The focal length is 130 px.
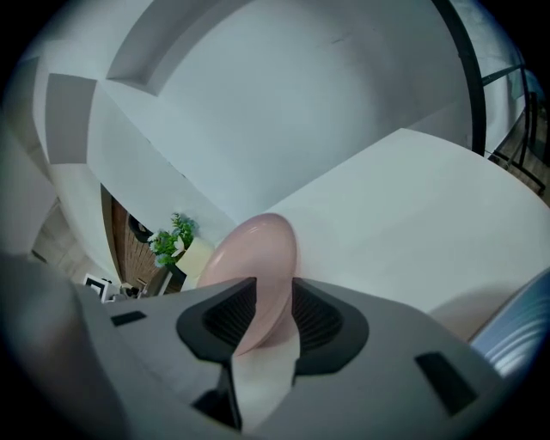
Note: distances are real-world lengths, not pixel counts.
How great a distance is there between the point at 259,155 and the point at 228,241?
10.53 inches

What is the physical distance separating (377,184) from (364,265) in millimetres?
134

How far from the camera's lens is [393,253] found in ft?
0.342

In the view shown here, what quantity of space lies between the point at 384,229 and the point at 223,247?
1.024 feet

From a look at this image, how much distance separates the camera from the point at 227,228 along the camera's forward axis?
1.307 ft

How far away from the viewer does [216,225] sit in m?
0.393

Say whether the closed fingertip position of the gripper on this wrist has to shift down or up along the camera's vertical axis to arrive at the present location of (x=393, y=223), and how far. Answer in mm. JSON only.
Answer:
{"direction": "up", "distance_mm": 44}

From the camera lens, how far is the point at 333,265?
0.467ft

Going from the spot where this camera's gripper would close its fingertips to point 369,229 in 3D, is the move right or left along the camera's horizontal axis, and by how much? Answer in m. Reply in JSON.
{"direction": "right", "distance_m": 0.125}

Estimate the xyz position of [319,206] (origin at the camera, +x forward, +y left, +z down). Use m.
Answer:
(0.230, -0.083, -0.018)

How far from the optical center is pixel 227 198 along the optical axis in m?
0.439

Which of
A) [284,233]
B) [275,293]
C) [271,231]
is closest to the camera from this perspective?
[275,293]

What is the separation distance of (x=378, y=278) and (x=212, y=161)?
46.7cm

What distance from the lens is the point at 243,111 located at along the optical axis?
30.3 centimetres

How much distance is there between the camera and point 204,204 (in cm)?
34.7

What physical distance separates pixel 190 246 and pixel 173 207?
0.141m

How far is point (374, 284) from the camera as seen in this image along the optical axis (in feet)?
0.326

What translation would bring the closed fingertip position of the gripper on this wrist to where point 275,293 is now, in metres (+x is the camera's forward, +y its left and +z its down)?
(0.056, -0.009, 0.052)

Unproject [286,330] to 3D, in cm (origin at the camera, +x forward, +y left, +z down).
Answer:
(12.0, -1.4, 13.0)

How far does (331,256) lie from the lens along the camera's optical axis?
0.153m

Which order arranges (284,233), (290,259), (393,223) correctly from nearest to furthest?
(393,223)
(290,259)
(284,233)

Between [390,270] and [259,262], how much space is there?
0.195 meters

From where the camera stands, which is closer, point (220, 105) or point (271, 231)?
point (271, 231)

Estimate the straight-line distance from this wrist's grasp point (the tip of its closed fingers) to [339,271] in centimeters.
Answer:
8.6

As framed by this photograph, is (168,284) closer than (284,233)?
No

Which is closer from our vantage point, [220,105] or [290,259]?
[290,259]

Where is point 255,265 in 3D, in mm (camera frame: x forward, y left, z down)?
(227, 34, 90)
